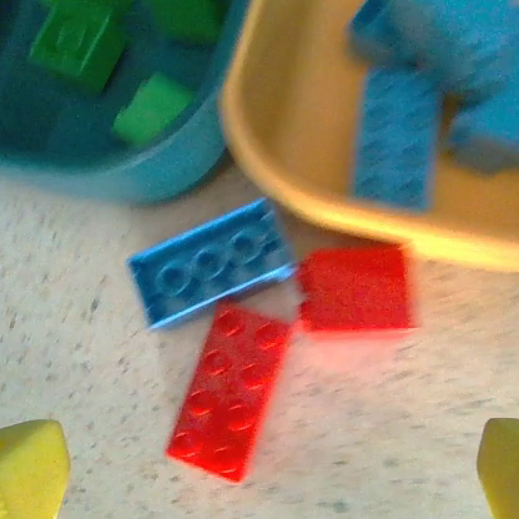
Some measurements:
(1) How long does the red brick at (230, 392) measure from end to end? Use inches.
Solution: About 2.4 inches
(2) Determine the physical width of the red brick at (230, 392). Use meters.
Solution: About 0.031 meters
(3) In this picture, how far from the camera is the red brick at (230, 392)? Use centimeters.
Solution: About 18.7 centimeters
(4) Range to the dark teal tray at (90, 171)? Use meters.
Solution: About 0.165 meters
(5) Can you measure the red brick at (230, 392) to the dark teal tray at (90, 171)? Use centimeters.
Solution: About 9.5 centimeters
